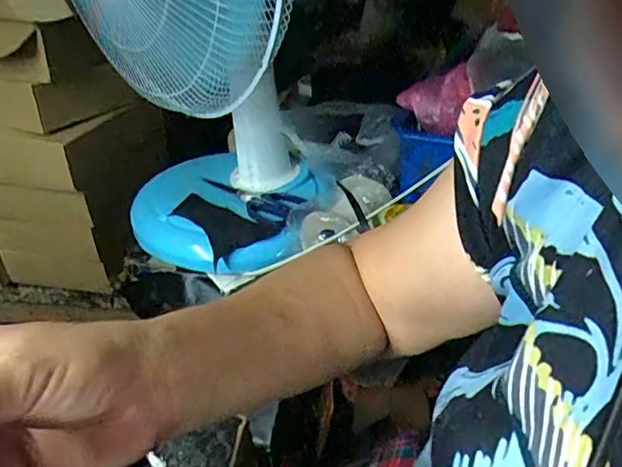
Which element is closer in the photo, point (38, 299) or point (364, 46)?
point (364, 46)

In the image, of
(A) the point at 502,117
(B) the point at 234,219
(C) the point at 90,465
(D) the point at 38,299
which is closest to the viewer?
(C) the point at 90,465

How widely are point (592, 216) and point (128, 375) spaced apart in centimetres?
20.1

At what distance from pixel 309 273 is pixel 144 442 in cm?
15.8

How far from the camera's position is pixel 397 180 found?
2.385 feet

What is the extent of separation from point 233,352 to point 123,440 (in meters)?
0.07

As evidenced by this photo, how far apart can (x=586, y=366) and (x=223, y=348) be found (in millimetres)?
166

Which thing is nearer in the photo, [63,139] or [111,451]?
[111,451]

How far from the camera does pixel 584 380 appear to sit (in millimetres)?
212

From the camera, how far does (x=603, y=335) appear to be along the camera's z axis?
20.7cm

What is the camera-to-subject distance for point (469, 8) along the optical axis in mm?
962

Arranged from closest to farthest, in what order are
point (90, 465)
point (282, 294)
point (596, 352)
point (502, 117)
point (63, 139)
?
point (596, 352)
point (90, 465)
point (502, 117)
point (282, 294)
point (63, 139)

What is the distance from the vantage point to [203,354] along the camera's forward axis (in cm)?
26.9

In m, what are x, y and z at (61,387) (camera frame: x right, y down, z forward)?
(-0.095, 0.059, 0.210)

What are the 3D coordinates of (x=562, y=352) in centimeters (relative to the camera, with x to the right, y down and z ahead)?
(9.8, 4.6, 21.5)

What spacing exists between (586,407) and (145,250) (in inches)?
24.05

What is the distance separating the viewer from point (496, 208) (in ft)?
0.85

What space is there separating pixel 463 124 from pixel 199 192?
1.805ft

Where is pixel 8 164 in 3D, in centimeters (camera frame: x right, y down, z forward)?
(-46.5, -10.6, 84.4)

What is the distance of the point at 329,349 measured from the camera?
34.1cm

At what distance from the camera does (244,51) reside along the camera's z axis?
1.750ft

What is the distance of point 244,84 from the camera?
23.22 inches

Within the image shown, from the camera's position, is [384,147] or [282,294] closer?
[282,294]
